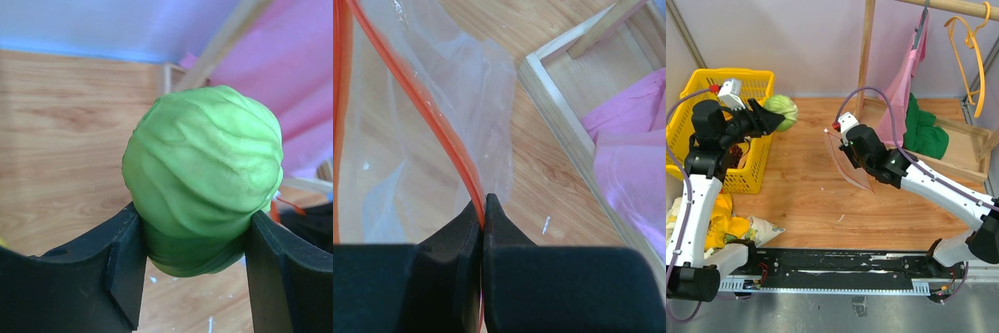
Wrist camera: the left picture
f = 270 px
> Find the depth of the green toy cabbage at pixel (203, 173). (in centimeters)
10.2 cm
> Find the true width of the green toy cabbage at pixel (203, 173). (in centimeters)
6.6 cm
